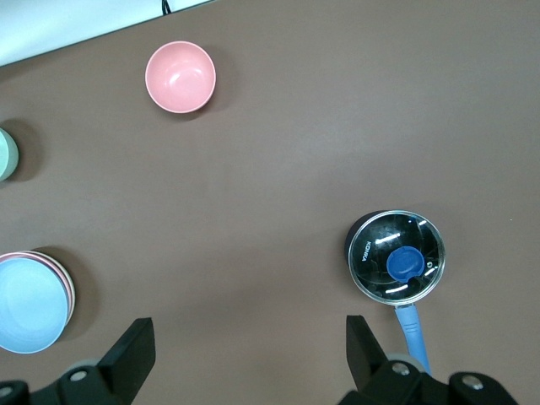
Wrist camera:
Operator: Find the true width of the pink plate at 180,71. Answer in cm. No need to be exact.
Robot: roughly 14 cm
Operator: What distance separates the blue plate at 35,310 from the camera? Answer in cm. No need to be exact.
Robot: roughly 69 cm
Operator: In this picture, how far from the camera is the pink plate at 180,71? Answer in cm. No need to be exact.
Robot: roughly 66 cm
